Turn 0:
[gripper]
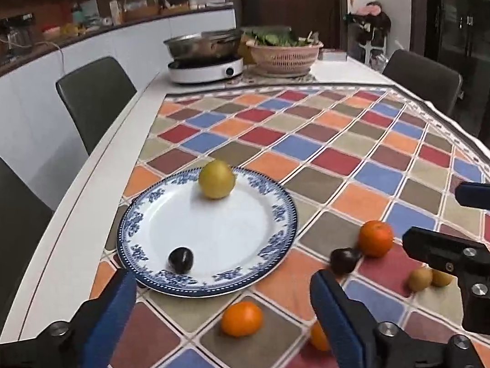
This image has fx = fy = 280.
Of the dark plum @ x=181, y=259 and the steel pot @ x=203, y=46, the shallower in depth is the dark plum.
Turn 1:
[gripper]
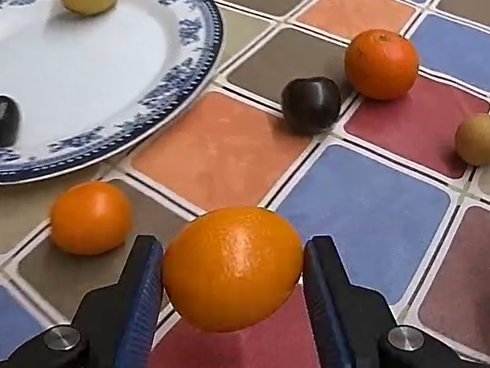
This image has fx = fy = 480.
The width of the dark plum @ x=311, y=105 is 3.0 centimetres.
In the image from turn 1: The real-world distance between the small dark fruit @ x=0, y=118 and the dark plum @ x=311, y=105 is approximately 16.0 centimetres.
